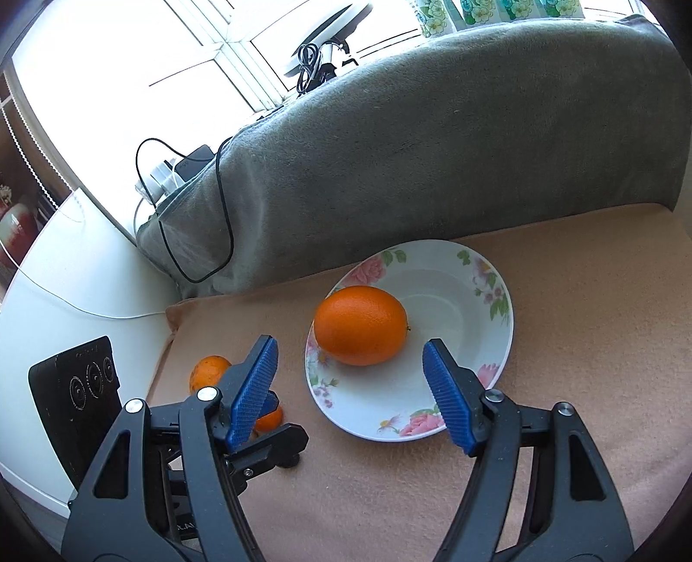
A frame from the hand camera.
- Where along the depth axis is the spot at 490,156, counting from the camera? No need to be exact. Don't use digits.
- sixteen centimetres
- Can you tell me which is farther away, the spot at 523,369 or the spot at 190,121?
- the spot at 190,121
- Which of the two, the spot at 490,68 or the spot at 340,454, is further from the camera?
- the spot at 340,454
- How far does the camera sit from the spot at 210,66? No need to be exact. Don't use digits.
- sixty-four centimetres
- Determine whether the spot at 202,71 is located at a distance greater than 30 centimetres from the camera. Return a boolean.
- true
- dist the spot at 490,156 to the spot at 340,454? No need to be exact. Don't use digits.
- twenty-seven centimetres
